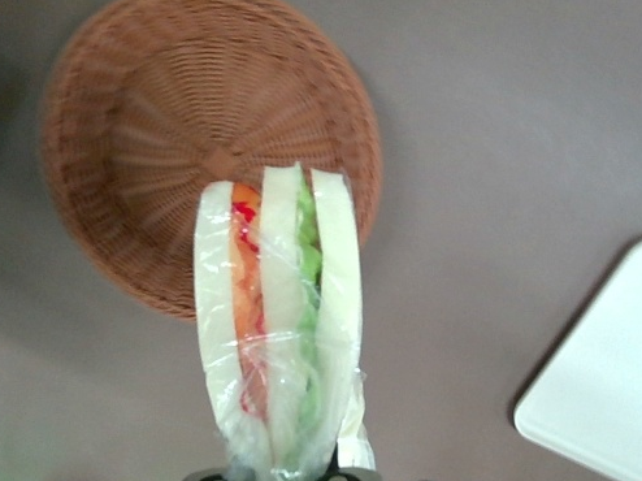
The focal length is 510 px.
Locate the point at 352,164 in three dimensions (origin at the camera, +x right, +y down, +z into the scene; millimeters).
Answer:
(29, -68, 456)

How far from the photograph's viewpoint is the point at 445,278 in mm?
519

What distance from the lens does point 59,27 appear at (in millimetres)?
484

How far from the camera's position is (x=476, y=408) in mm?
558

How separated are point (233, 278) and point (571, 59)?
1.445ft

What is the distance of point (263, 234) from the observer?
5.60 inches

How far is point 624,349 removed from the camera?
52.1 cm

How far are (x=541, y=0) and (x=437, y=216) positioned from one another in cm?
21.2

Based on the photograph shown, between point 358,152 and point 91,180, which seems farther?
point 91,180

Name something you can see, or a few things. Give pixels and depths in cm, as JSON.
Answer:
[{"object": "sandwich", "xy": [282, 330], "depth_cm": 13.1}, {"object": "basket", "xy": [164, 109], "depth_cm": 48.2}]

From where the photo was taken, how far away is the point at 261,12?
410 mm

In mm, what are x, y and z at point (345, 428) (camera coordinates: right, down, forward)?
(7, 57, 149)

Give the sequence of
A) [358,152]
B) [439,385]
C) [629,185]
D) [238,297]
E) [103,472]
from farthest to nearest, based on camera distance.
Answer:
[103,472], [439,385], [629,185], [358,152], [238,297]

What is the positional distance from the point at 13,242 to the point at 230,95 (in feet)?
0.92

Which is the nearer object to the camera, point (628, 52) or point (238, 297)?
point (238, 297)

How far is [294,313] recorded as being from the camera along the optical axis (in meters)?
0.13

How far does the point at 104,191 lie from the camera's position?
500 mm

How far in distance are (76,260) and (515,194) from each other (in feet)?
1.50
